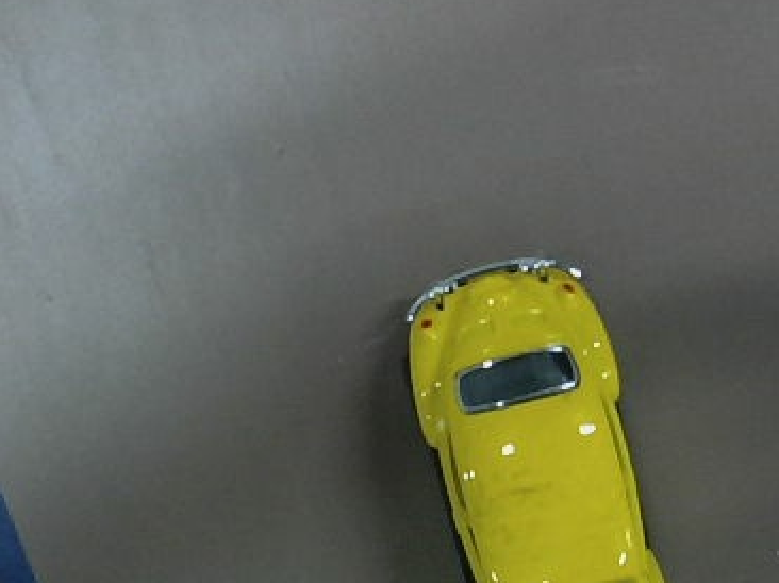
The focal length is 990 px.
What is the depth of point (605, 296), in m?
0.239
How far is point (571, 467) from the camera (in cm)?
21.3
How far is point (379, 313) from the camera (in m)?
0.243
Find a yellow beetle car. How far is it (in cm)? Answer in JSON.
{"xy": [511, 354], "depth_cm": 21.5}
